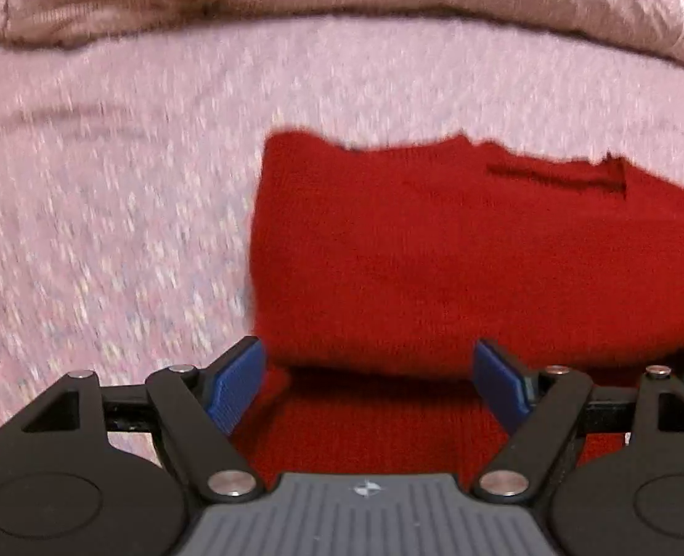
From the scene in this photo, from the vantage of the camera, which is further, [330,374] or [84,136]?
[84,136]

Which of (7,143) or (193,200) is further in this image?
(7,143)

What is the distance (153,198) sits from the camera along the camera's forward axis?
27.8 cm

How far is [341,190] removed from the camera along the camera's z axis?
0.239 metres

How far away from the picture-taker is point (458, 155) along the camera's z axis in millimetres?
307

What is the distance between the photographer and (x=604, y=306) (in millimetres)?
199

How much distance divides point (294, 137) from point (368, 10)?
40.6 centimetres

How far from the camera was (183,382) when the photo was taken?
0.095 metres

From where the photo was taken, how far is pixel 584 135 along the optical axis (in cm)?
37.8

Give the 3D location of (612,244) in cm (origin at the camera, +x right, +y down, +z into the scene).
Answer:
(15.5, -1.7, 23.2)

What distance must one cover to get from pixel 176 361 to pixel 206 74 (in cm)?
32.2

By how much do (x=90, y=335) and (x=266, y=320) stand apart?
0.095m

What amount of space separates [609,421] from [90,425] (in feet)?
0.351

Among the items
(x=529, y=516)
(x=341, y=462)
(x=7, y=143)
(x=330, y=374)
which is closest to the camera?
(x=529, y=516)

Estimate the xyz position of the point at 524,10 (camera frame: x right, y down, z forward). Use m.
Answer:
(0.261, -0.385, 0.548)

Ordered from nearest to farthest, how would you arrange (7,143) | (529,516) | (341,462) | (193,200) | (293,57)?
1. (529,516)
2. (341,462)
3. (193,200)
4. (7,143)
5. (293,57)

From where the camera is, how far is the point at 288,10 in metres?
0.525

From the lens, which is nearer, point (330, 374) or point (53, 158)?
point (330, 374)

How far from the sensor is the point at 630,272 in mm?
215

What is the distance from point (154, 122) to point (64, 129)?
3.47 inches

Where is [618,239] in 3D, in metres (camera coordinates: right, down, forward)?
(0.162, -0.020, 0.236)

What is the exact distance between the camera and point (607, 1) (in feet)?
1.719
